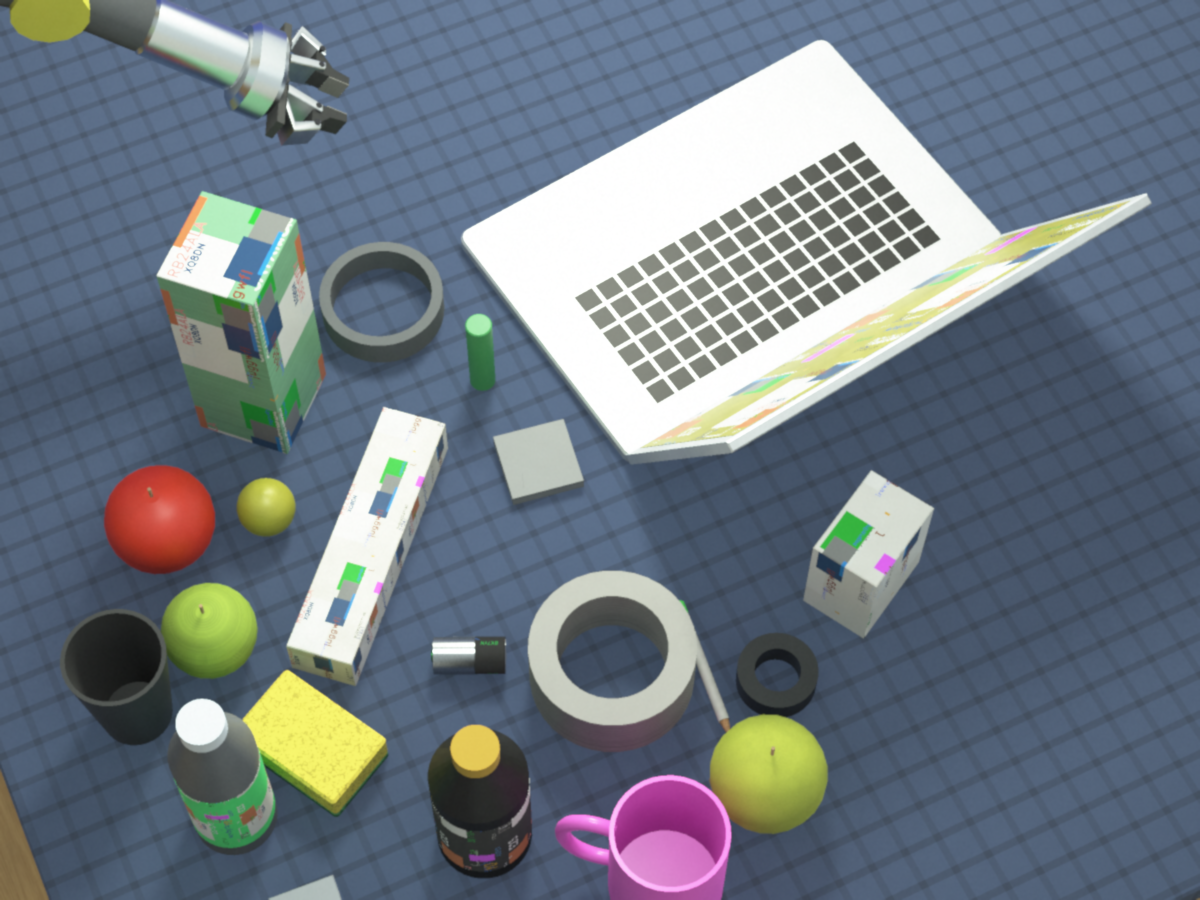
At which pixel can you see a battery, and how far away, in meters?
[469,655], 1.600 meters

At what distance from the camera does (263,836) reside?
1552 millimetres

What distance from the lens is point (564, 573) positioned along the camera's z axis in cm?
165.8

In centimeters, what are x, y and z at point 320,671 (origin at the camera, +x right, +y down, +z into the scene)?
(-19.3, 15.3, 161.0)

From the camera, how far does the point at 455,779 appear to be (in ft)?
4.739

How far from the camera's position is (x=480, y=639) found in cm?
160.7

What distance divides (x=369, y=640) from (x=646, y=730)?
0.205 metres

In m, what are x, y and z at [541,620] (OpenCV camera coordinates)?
(-0.040, 0.116, 1.587)

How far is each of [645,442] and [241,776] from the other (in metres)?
0.409

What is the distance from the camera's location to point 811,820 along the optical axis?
5.149ft

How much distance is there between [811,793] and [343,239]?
581 millimetres

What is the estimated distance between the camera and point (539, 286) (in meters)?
1.761

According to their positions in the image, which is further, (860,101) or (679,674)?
(860,101)

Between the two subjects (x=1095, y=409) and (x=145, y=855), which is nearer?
(x=145, y=855)

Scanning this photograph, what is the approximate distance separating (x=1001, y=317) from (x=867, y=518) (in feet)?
0.858

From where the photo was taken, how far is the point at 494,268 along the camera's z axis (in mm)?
1769

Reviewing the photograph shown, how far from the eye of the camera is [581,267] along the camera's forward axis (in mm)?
1770
